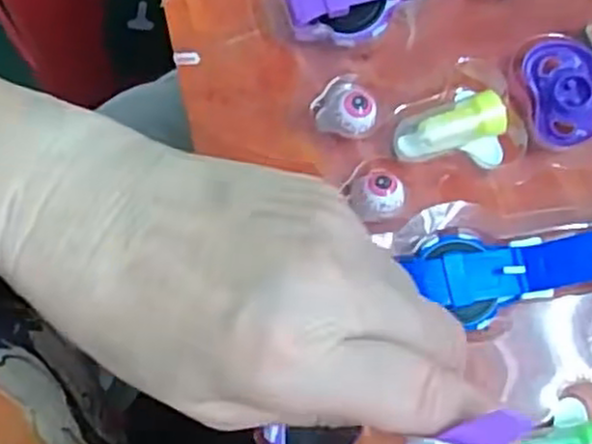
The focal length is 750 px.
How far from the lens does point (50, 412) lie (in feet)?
1.087

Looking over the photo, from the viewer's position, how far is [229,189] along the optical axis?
0.691 ft

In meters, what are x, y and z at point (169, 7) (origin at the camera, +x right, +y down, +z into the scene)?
(-0.056, -0.095, 0.334)

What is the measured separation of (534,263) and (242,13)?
0.544 feet

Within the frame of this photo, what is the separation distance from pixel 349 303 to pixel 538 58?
0.176m

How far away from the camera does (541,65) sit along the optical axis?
0.314 meters

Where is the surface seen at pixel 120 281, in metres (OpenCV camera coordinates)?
(-0.046, 0.016, 0.200)

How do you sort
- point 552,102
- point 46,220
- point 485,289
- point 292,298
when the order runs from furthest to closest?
point 552,102 > point 485,289 > point 46,220 > point 292,298

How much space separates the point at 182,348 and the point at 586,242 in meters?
0.164

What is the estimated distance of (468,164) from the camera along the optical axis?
1.030ft

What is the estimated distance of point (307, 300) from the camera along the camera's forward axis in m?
0.188

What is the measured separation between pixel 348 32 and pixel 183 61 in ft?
0.239

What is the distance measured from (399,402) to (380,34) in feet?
0.596

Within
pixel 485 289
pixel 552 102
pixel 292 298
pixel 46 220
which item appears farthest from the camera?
pixel 552 102

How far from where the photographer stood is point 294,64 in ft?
1.074

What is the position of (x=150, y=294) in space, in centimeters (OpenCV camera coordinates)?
(-3.8, 1.9, 19.7)

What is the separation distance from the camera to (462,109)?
30.4 cm

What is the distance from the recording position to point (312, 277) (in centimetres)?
19.2

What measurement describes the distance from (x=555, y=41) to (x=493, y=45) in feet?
0.084

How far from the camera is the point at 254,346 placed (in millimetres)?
183

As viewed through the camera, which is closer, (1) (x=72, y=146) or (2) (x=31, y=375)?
(1) (x=72, y=146)

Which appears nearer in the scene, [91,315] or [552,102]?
[91,315]

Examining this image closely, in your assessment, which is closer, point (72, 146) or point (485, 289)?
point (72, 146)
